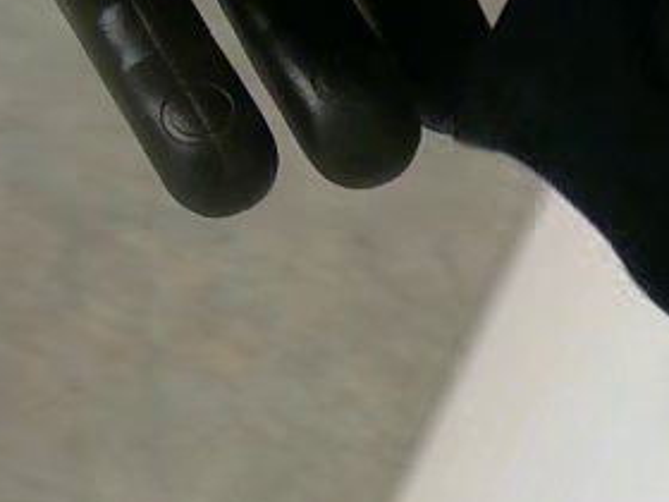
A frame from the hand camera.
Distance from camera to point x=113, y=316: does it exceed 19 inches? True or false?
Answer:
true
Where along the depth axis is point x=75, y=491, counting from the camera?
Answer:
24.7 inches
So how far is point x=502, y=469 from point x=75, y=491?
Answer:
11.3 inches
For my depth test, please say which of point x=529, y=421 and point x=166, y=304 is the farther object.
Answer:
point x=166, y=304
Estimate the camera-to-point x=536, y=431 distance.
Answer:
18.6 inches
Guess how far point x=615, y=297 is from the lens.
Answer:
17.9 inches
